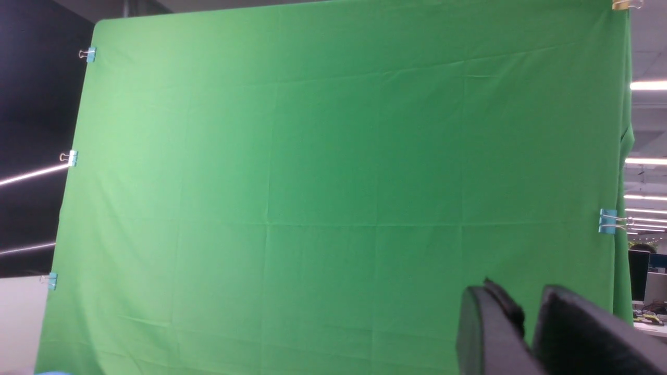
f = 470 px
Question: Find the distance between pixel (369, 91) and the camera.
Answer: Approx. 0.68 meters.

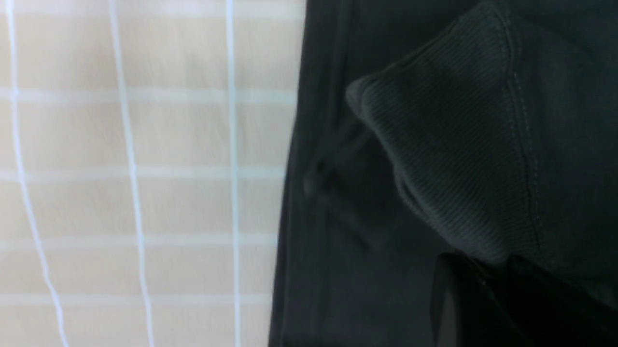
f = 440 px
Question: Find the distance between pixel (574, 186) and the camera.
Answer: Approx. 0.19 meters.

